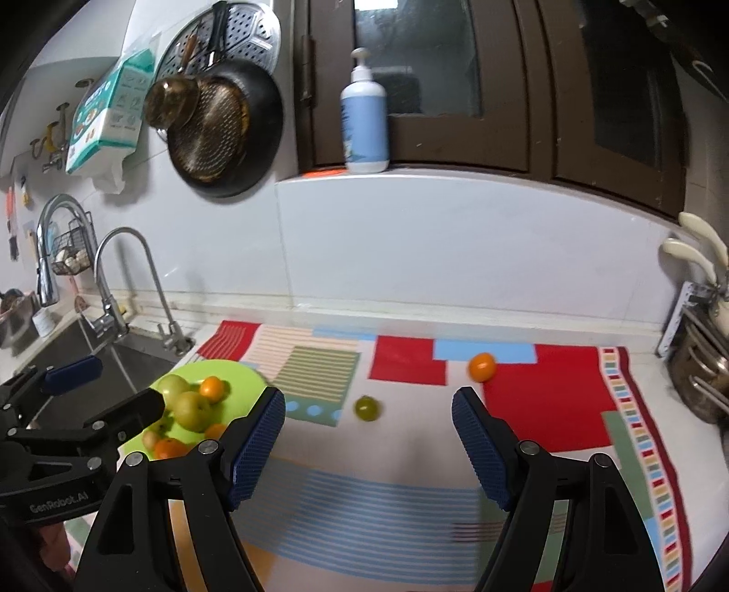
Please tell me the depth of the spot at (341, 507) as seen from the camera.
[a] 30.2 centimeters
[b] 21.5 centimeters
b
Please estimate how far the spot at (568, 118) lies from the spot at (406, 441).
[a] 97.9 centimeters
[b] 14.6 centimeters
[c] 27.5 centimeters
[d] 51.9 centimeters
d
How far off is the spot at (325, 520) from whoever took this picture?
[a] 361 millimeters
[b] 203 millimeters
b
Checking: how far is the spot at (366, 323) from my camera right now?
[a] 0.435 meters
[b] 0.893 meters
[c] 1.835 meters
a
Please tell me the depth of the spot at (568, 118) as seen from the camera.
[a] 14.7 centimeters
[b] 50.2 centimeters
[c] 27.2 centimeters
c
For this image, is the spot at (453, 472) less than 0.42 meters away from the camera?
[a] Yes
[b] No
a
